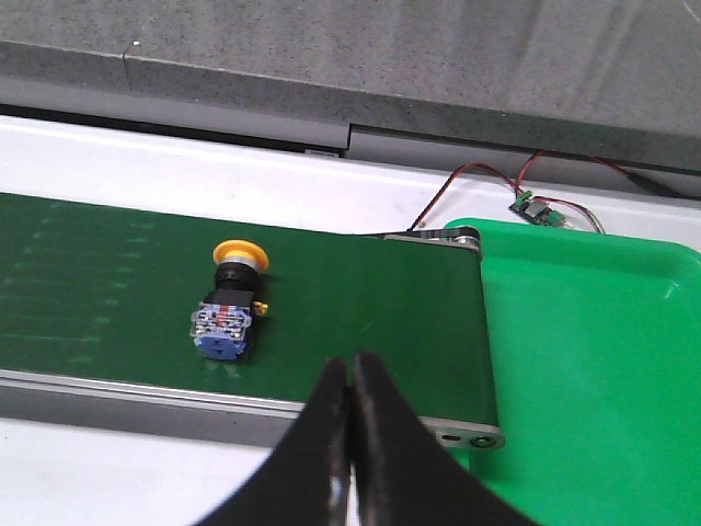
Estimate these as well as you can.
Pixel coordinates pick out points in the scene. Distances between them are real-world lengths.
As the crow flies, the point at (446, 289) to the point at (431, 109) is 21.4 cm.
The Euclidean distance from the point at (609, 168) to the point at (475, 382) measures 35.7 cm.
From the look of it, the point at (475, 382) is 34.9 cm from the camera.
